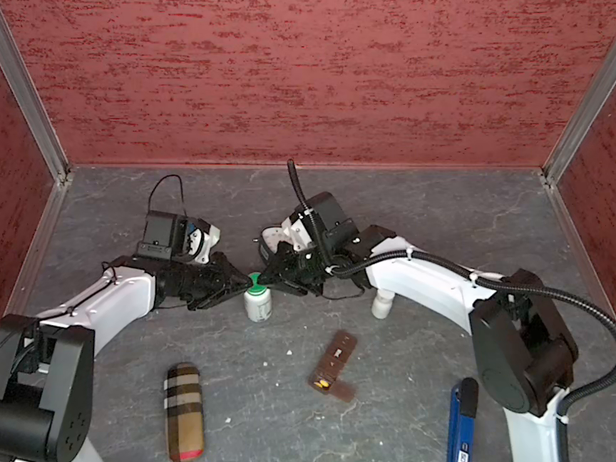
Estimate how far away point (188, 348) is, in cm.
95.0
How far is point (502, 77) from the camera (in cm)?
106.5
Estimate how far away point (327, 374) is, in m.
0.906
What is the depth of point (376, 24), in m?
0.976
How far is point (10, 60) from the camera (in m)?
1.024
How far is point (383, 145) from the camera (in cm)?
121.9
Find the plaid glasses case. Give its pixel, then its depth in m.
(184, 381), 0.874 m
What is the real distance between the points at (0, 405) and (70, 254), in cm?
65.0
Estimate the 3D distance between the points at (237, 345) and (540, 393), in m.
0.551
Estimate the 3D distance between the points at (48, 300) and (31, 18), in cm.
54.4
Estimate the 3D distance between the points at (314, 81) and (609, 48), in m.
0.583
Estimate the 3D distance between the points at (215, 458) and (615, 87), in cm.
104.4
